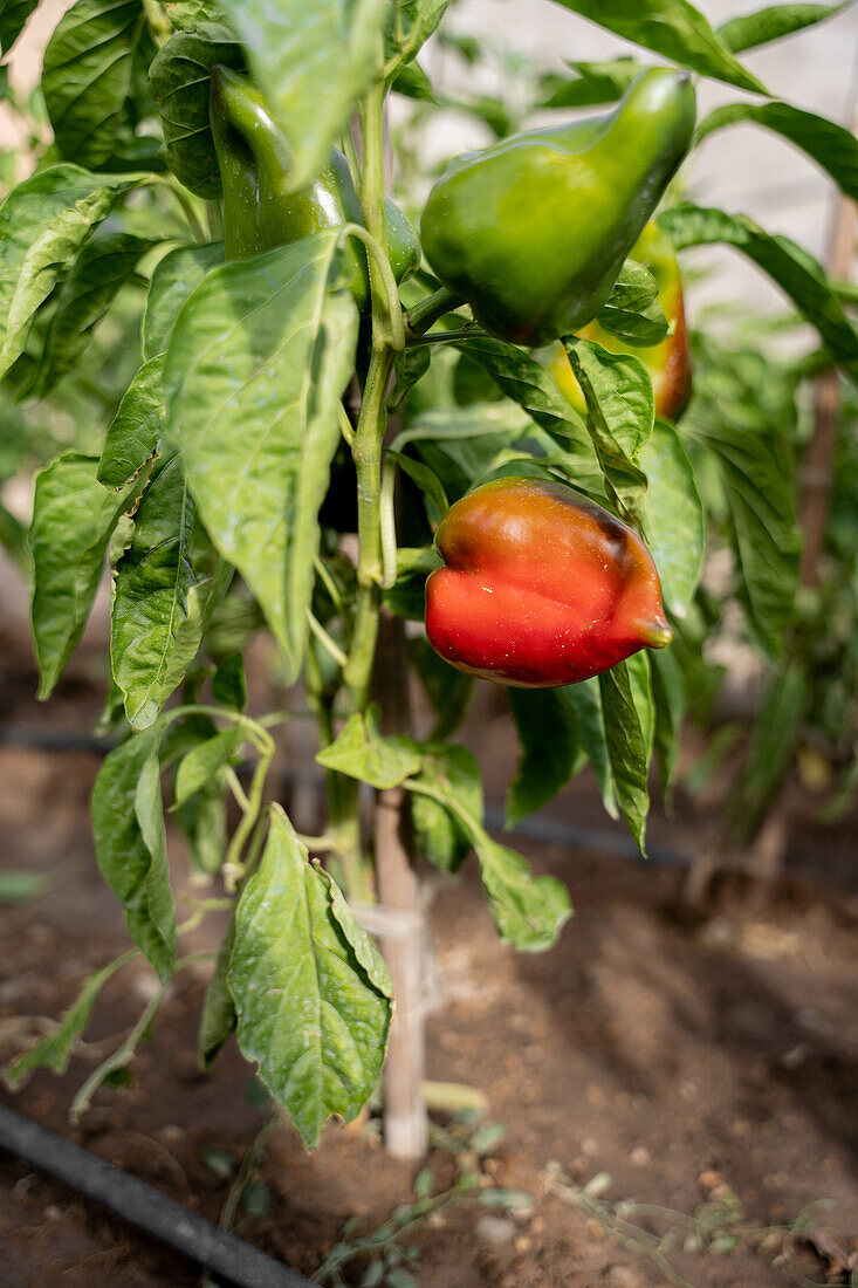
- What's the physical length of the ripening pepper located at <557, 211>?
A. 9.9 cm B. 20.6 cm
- A
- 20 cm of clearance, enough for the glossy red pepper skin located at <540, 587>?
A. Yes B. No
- A
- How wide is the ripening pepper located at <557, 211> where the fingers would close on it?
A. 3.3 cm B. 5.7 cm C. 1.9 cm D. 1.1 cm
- B
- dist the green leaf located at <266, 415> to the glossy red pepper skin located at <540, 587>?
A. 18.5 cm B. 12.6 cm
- B
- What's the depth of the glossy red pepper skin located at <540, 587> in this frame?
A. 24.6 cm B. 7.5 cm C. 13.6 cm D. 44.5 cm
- D
